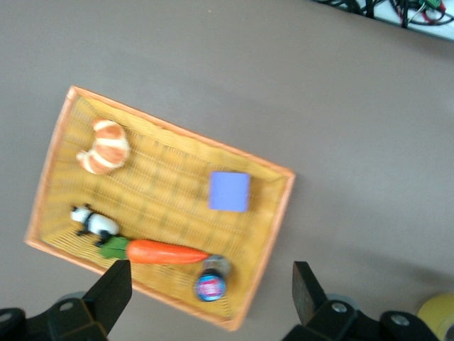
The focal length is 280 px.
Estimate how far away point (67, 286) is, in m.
0.538
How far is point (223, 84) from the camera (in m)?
0.495
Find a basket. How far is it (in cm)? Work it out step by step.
Location: (154, 195)
Edge pixels: (44, 165), (270, 254)
Apparent size = √((270 − 44)² + (254 − 165)²) = 243 px
True size ≈ 40.3 cm
Distance from the camera = focal length × true size ÷ apparent size = 280 × 40.3 ÷ 243 = 46.4 cm
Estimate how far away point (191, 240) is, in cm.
51.0
